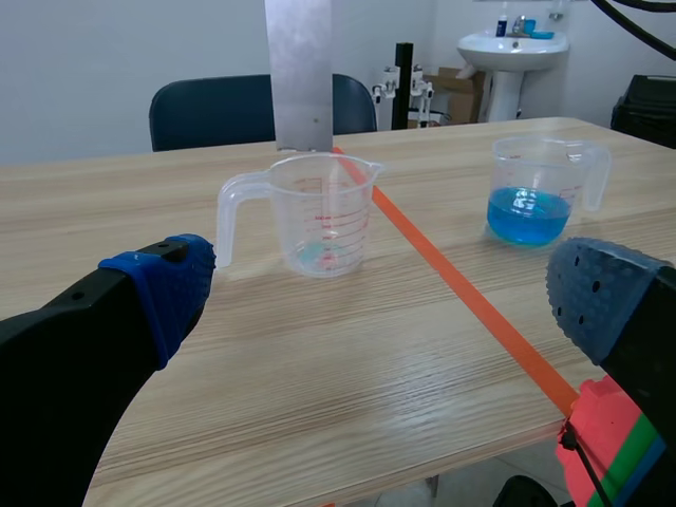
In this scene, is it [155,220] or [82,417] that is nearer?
[82,417]

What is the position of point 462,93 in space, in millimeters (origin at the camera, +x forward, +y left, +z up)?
(2557, -743, 1037)

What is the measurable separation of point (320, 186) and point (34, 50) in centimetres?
172.6

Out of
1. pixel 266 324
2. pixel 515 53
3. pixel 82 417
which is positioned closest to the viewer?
pixel 82 417

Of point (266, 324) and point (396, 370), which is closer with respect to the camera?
point (396, 370)

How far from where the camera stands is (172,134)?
2.491 ft

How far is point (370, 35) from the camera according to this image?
2183 millimetres

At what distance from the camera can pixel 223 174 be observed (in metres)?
0.576

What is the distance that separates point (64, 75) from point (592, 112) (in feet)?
8.745

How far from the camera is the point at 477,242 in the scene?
1.381ft

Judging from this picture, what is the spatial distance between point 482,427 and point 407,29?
2.466m

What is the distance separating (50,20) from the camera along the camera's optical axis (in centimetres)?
148.6

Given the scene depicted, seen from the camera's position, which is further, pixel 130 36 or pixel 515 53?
pixel 515 53

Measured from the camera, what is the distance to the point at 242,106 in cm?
81.4

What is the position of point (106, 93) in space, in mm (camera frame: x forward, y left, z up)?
(1678, 962, 684)

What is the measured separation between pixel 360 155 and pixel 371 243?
26.8 cm

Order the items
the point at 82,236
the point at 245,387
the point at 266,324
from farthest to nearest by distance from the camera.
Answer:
the point at 82,236, the point at 266,324, the point at 245,387

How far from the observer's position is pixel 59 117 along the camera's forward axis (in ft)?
5.404

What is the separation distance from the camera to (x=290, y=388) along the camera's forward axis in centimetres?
26.3

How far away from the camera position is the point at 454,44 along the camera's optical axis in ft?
8.056

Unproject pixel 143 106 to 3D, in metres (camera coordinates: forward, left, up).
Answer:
(1.766, 0.852, 0.664)

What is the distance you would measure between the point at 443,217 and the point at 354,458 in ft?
1.014

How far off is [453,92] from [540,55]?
53.9 centimetres
